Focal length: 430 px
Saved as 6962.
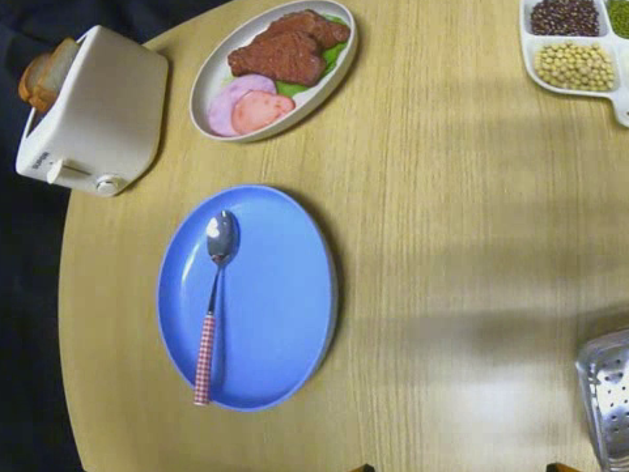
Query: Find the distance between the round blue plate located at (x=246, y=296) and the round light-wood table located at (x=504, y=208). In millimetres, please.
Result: It comes to 240 millimeters.
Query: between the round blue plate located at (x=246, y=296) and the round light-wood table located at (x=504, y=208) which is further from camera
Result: Farther: the round blue plate
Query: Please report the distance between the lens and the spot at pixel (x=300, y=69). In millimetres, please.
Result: It's 407 millimeters away.
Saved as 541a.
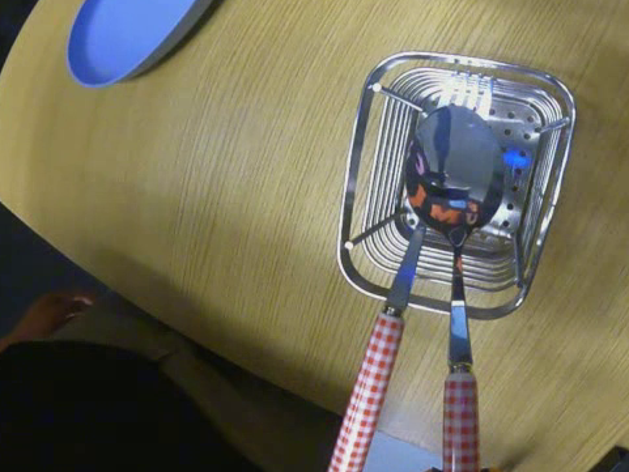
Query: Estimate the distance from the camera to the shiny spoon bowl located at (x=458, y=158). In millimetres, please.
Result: That's 157 millimeters.
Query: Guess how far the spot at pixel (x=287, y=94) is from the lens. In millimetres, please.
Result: Roughly 282 millimeters from the viewpoint.
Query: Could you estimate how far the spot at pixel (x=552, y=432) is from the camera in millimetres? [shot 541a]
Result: The spot at pixel (x=552, y=432) sits about 244 millimeters away.
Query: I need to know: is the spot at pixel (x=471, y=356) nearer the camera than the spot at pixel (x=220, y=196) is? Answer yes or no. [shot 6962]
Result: Yes
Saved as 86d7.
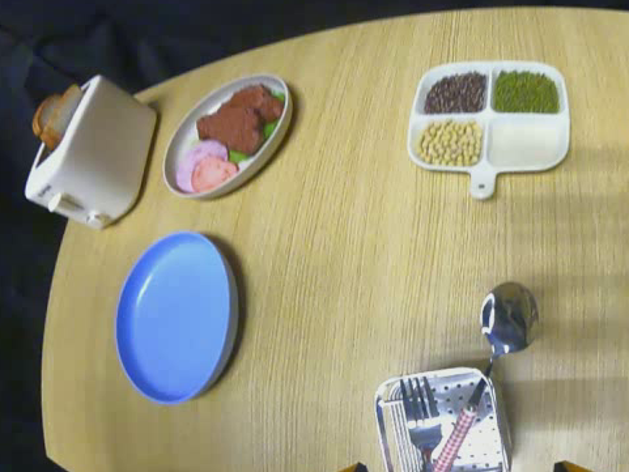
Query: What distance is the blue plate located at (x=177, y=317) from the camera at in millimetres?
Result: About 489 millimeters from the camera.
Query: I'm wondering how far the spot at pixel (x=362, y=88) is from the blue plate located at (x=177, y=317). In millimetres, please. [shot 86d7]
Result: Just about 375 millimeters.
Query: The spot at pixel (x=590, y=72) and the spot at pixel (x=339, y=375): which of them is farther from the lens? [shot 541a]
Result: The spot at pixel (x=339, y=375) is deeper.
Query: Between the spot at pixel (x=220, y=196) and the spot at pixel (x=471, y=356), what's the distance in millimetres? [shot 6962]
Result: Estimated: 276 millimeters.
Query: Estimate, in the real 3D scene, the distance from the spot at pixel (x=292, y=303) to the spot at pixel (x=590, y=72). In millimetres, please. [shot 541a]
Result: Around 269 millimeters, point to point.
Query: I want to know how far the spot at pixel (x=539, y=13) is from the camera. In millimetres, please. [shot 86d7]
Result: Roughly 437 millimeters.
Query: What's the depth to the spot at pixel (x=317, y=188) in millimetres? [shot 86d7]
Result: I'd say 464 millimeters.
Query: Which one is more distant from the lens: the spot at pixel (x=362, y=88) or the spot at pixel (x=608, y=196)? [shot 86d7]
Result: Farther: the spot at pixel (x=362, y=88)
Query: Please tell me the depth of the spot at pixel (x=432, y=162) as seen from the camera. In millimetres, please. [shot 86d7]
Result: Approximately 394 millimeters.
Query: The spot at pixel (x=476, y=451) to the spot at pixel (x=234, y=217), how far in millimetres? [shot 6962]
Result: I'd say 317 millimeters.
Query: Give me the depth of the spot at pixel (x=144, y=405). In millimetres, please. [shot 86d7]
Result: Approximately 489 millimeters.
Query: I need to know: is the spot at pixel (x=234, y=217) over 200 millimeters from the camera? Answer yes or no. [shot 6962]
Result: Yes
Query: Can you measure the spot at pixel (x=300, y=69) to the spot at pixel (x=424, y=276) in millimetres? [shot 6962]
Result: Roughly 267 millimeters in a straight line.
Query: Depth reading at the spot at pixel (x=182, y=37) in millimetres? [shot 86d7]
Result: 817 millimeters from the camera.
